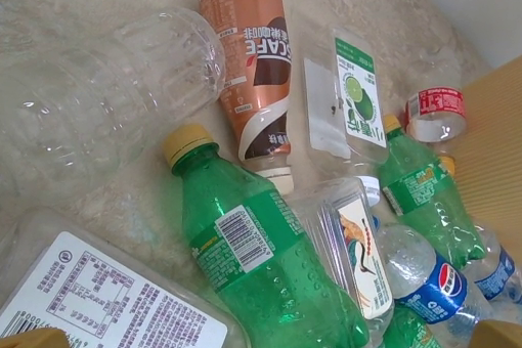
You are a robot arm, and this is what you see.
<question>For the green bottle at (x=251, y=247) to end up at the white label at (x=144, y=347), does it shift right or left?</question>
<answer>left</answer>
<question>The white label stays where it is. Does the yellow cap at (x=191, y=136) need to move up or down in the image to get there?</question>
<answer>down</answer>
<question>To drag the green bottle across to the yellow cap at (x=191, y=136), does it go up or down in the image?</question>
<answer>up</answer>
<question>are my fingertips left of the yellow cap at (x=191, y=136)?</question>
<answer>nope</answer>
